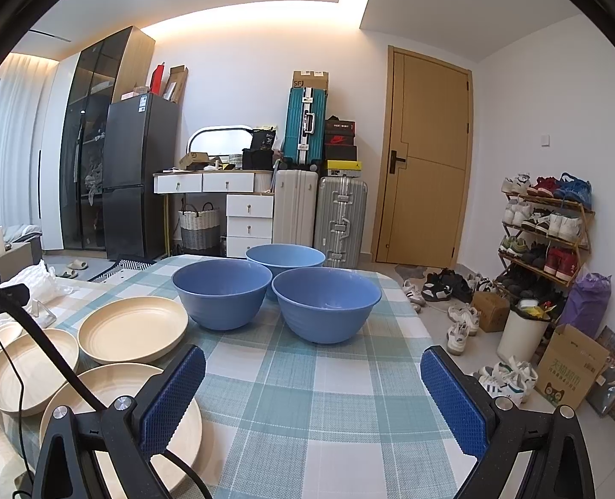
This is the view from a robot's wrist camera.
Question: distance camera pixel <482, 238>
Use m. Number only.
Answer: 1.952

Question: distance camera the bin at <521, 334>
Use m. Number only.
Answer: 0.843

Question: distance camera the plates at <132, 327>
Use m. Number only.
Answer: 0.335

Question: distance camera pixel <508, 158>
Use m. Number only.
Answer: 1.570

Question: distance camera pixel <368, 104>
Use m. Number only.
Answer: 1.985

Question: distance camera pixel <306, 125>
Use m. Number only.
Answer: 1.632

